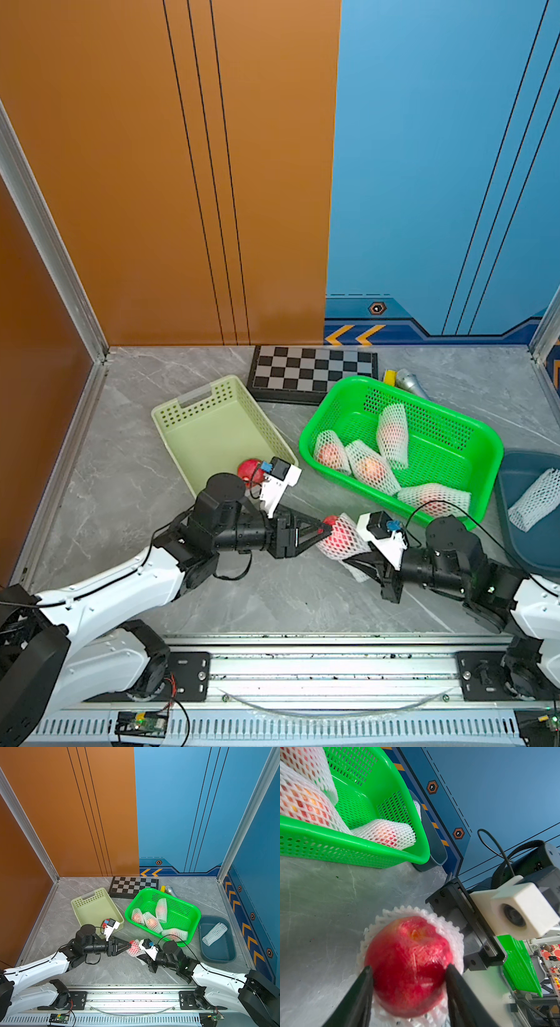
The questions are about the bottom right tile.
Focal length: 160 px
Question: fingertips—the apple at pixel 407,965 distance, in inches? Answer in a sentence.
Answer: From the fingertips, the distance to the apple at pixel 407,965 comes to 0.6 in.

